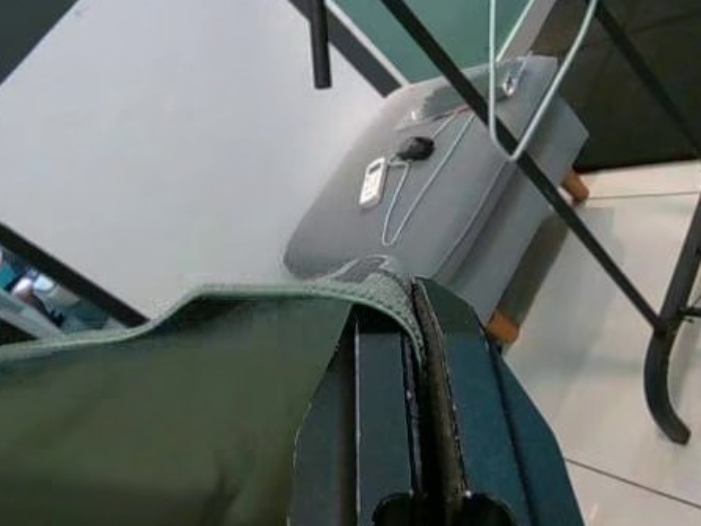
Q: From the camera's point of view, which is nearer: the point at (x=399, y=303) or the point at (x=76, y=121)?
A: the point at (x=399, y=303)
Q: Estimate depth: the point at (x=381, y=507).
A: 3 inches
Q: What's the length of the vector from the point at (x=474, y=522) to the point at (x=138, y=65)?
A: 51 inches
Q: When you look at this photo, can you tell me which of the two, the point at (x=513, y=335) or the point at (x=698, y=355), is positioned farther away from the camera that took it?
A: the point at (x=513, y=335)
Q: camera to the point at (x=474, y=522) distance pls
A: 3 inches
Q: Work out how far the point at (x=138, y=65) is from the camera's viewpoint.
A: 48 inches
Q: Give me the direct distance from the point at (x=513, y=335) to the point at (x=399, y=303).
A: 45 inches
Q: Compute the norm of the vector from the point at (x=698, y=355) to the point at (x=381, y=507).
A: 40 inches
